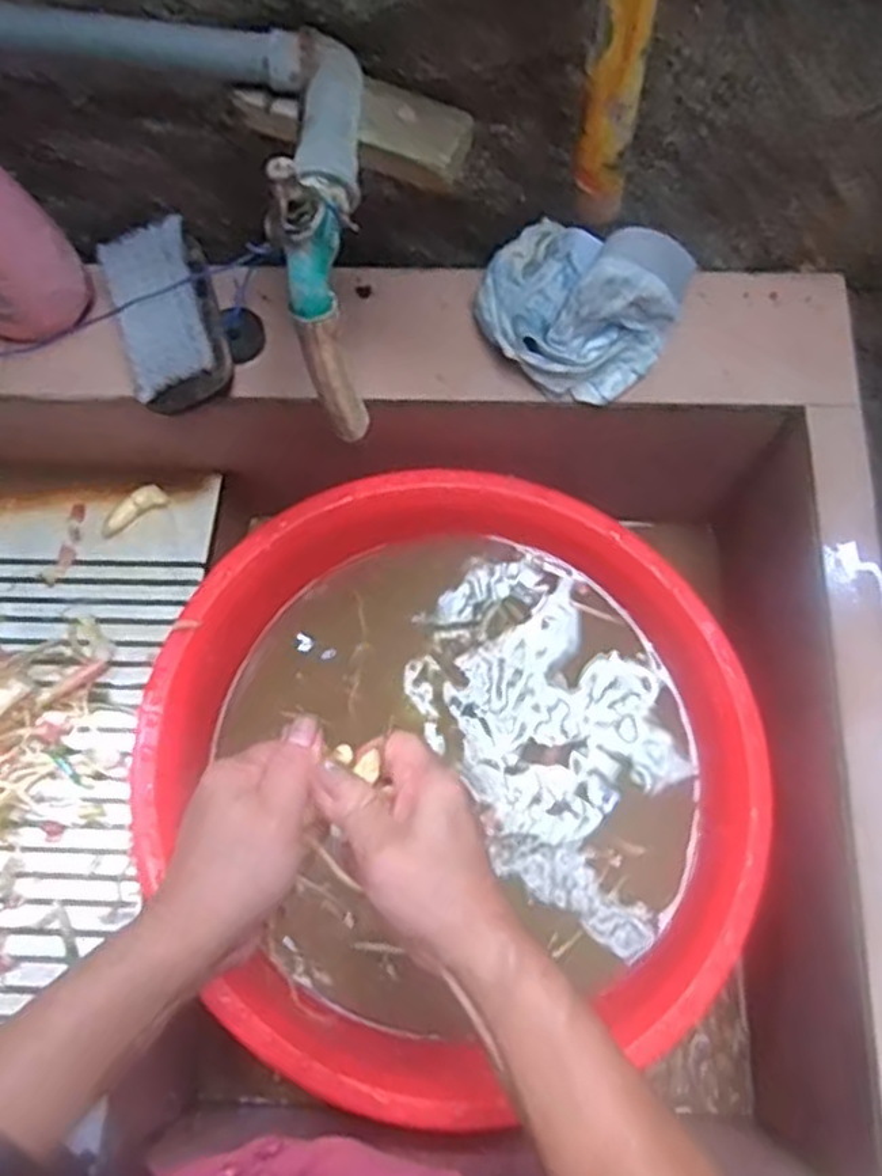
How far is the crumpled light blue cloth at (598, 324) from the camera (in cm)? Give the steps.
Edge pixels: (473, 311), (681, 311)
Actual span across the view ≈ 12.8 cm
Span in pixels = 681 - 473 = 208 px
Focal length ≈ 900 px
Distance from the camera = focal length × actual span / span in pixels = 900 × 12.8 / 208 = 55.4 cm
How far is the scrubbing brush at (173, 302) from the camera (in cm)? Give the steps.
Edge pixels: (141, 227), (191, 409)
Actual span across the view ≈ 11.9 cm
Span in pixels = √((191 - 141)² + (409 - 227)²) = 189 px
Distance from the camera = focal length × actual span / span in pixels = 900 × 11.9 / 189 = 56.7 cm
